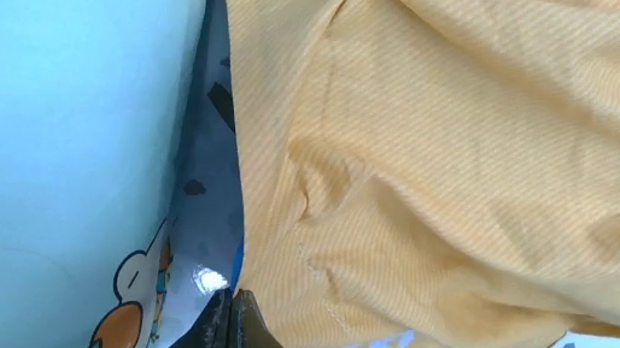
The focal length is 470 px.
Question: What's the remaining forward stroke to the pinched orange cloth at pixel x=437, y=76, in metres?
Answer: 0.075 metres

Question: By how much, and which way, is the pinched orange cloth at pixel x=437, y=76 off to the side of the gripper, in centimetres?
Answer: Right: 7.4 centimetres

